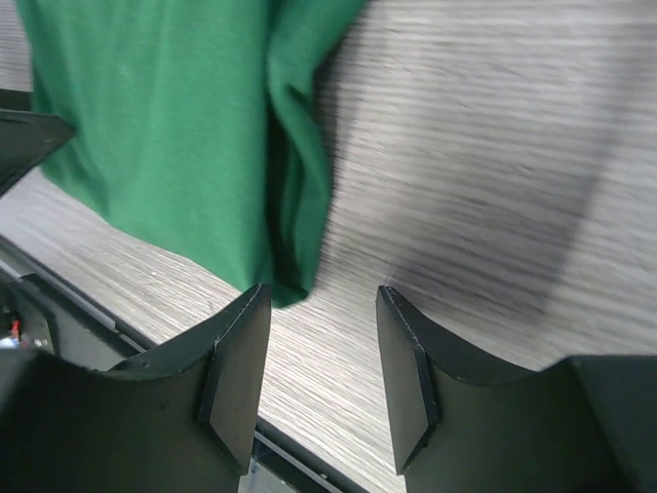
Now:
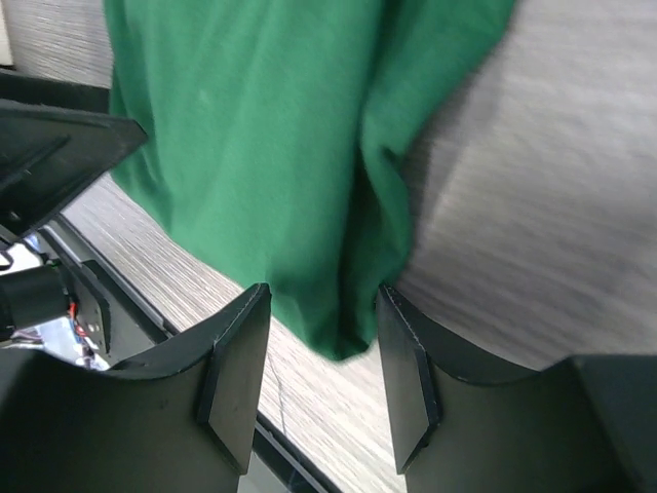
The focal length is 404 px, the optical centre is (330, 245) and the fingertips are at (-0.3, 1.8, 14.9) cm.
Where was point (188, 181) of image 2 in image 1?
[119, 160]
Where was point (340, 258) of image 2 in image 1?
[266, 205]
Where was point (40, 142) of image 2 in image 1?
out of view
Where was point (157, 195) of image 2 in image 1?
[91, 184]
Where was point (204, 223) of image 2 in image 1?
[141, 197]
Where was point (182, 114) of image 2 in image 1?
[106, 94]
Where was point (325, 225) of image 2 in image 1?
[248, 171]
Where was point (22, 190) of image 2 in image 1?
out of view
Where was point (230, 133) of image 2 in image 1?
[152, 98]
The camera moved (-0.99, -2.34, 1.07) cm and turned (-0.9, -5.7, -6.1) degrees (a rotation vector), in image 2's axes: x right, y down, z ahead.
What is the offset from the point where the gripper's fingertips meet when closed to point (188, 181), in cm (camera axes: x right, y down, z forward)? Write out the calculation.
In image 1: (119, 160)
Lens distortion: small
With the camera's turn undone = (119, 160) rotated by (0.9, 5.7, 6.1) degrees = (177, 138)
Shift in y = 138 - 181 = -43 px
Pixels from centre = 138 - 245 = -107 px
Depth = (focal length * move down - pixels from centre * move ahead) / shift = (404 * (-2.34) - (-107) * 1.07) / (-43) = (-945.36 - (-114.49)) / (-43) = -830.87 / (-43) = 19.3 cm
Right of the camera = (x - centre x) * depth / focal length = (188 - 330) * 19.3 / 404 = -6.8 cm
Down from the camera = (y - centre y) * depth / focal length = (181 - 245) * 19.3 / 404 = -3.1 cm
From the fingertips = (right, down, depth) - fingertips = (-6.8, -3.1, 19.3) - (-0.3, 1.8, 14.9) = (-6.5, -4.9, 4.4) cm
Between the fingers? no
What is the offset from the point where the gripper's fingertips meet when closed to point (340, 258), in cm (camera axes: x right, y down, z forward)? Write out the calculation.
In image 1: (266, 205)
Lens distortion: small
With the camera's turn undone = (266, 205) rotated by (0.9, 5.7, 6.1) degrees = (311, 195)
Shift in y = 195 - 258 = -63 px
Pixels from centre = 195 - 245 = -50 px
Depth = (focal length * move down - pixels from centre * move ahead) / shift = (404 * (-2.34) - (-50) * 1.07) / (-63) = (-945.36 - (-53.5)) / (-63) = -891.86 / (-63) = 14.2 cm
Right of the camera = (x - centre x) * depth / focal length = (340 - 330) * 14.2 / 404 = 0.4 cm
Down from the camera = (y - centre y) * depth / focal length = (258 - 245) * 14.2 / 404 = 0.5 cm
From the fingertips = (right, down, depth) - fingertips = (0.4, 0.5, 14.2) - (-0.3, 1.8, 14.9) = (0.7, -1.3, -0.7) cm
Between the fingers? maybe
